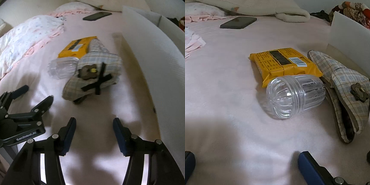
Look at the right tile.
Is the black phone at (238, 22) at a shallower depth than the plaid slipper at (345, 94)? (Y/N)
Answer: N.
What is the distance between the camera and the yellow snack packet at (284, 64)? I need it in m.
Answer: 0.163
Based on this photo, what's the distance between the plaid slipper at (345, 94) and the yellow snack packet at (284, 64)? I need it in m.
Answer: 0.080
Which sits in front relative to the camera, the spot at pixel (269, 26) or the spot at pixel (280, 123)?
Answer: spot at pixel (280, 123)
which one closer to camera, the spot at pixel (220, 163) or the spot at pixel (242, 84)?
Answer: spot at pixel (220, 163)
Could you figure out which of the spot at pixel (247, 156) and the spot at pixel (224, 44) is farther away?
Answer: spot at pixel (224, 44)
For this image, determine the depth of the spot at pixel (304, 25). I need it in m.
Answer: 0.517
